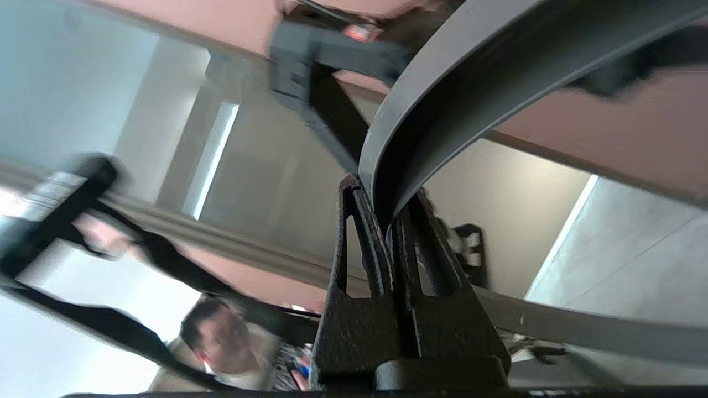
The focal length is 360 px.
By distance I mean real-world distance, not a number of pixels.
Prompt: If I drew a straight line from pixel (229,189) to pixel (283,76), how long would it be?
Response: I get 81.8 cm.

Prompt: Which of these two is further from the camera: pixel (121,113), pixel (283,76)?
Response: It would be pixel (121,113).

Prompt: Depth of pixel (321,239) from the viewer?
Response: Depth: 123.3 cm.

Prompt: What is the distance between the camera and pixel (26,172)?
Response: About 111.6 cm.

